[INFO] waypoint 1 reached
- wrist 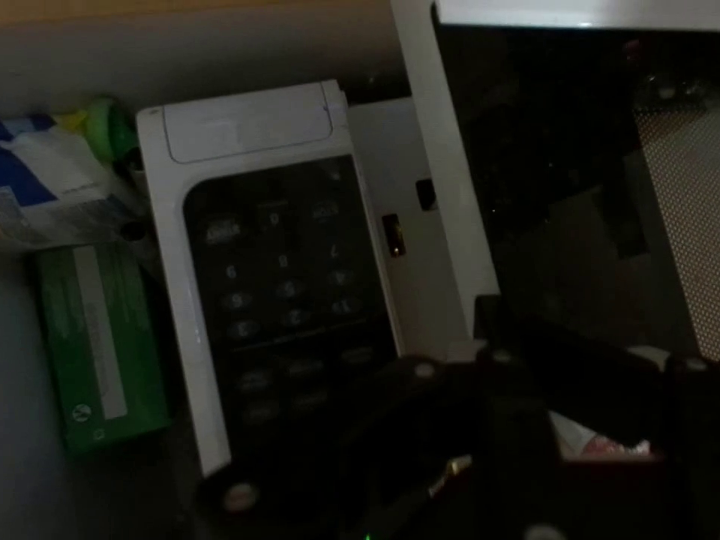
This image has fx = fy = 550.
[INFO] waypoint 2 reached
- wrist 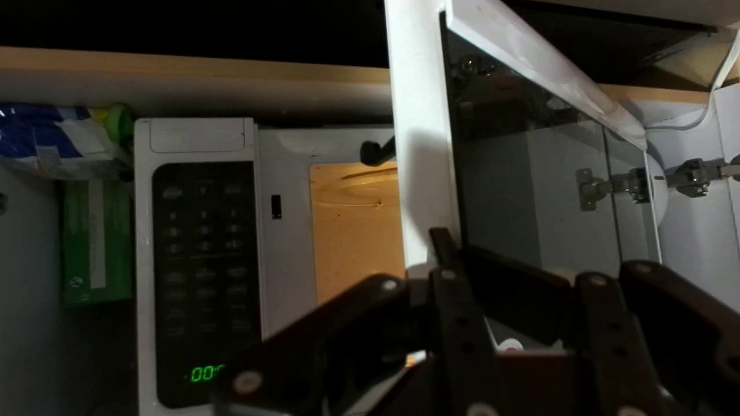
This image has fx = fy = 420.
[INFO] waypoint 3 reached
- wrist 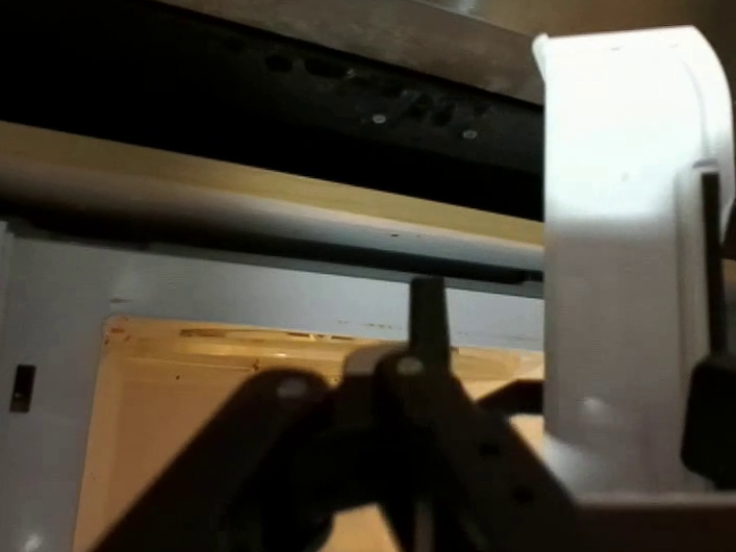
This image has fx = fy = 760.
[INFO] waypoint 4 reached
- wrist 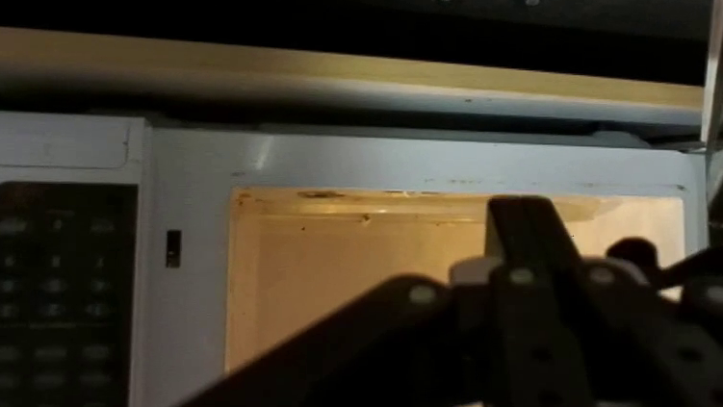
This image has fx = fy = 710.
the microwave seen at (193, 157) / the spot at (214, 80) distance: 5.7 cm
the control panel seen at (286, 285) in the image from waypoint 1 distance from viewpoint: 25.1 cm
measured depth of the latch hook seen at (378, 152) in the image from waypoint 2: 40.4 cm
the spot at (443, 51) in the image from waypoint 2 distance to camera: 17.1 cm
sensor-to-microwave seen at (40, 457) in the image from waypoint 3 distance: 38.8 cm
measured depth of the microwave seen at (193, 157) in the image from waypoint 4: 44.6 cm
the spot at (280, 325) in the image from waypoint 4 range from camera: 75.0 cm
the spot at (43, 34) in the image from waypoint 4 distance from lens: 37.9 cm
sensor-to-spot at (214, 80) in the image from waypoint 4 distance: 41.5 cm
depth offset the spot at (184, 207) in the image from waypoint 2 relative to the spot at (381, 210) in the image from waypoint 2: -38.1 cm
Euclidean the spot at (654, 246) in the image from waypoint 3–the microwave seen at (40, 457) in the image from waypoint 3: 33.2 cm
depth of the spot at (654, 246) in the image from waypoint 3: 15.8 cm
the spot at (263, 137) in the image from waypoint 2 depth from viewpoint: 39.8 cm
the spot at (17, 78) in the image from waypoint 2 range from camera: 31.0 cm
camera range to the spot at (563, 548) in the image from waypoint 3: 7.7 cm
